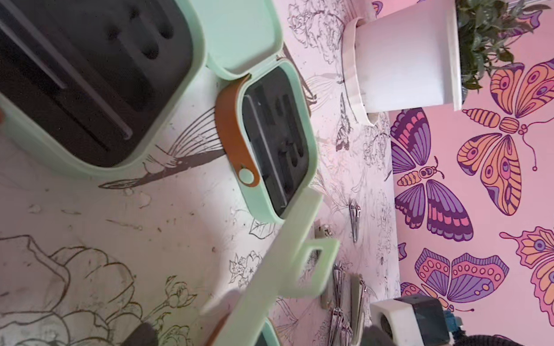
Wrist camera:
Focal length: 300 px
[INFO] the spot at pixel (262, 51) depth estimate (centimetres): 22.7
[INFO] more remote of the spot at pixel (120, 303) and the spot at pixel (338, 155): spot at pixel (338, 155)
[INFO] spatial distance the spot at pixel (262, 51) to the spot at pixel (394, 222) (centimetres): 56.8
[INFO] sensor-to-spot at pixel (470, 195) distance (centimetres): 68.7
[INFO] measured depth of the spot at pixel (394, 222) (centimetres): 68.7
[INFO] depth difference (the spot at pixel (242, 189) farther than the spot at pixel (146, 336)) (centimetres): 12.7
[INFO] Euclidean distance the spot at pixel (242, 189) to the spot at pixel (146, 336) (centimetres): 13.2
